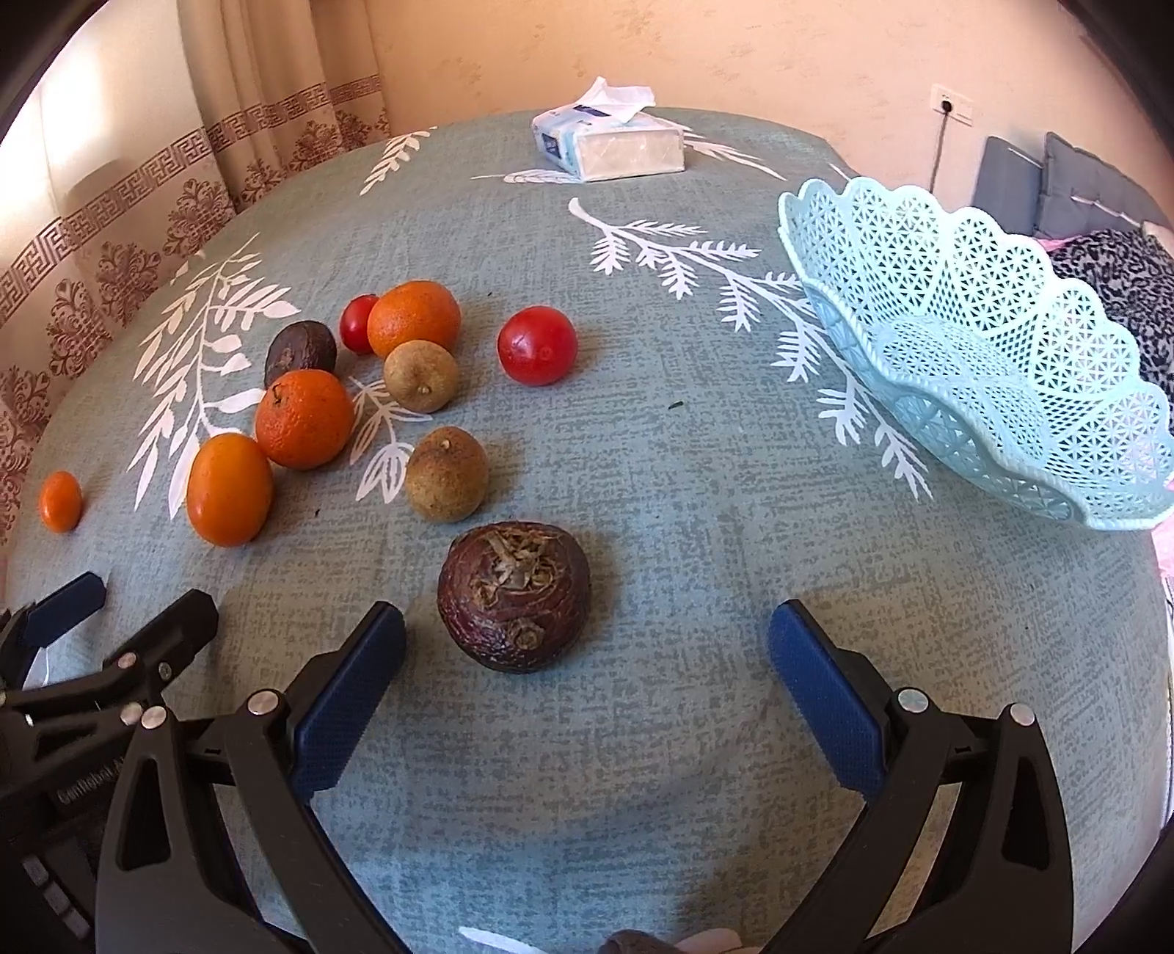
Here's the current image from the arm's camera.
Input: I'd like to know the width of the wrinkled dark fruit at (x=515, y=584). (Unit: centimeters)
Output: 3.6 cm
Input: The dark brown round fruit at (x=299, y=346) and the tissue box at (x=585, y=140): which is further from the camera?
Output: the tissue box
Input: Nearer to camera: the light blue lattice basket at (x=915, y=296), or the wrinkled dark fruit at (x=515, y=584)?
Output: the wrinkled dark fruit
